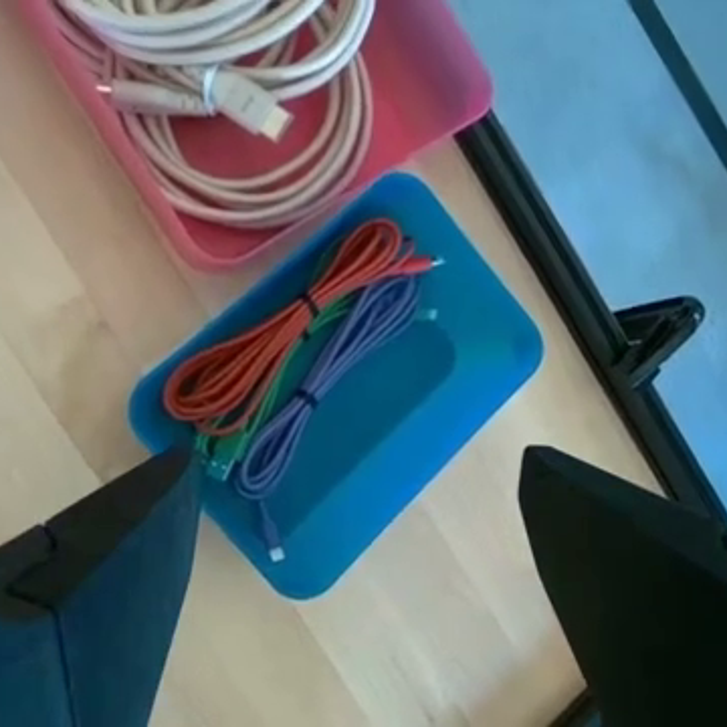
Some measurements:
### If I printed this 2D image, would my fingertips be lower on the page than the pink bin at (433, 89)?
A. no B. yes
B. yes

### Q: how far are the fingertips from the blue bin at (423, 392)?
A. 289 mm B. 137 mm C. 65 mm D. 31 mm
A. 289 mm

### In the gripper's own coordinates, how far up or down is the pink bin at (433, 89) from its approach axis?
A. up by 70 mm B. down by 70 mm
A. up by 70 mm

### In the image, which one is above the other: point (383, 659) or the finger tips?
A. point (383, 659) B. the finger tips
B. the finger tips

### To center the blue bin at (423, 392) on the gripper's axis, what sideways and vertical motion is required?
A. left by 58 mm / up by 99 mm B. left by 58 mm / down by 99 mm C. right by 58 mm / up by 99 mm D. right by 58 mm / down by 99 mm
D. right by 58 mm / down by 99 mm

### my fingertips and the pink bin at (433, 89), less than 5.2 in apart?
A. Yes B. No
B. No

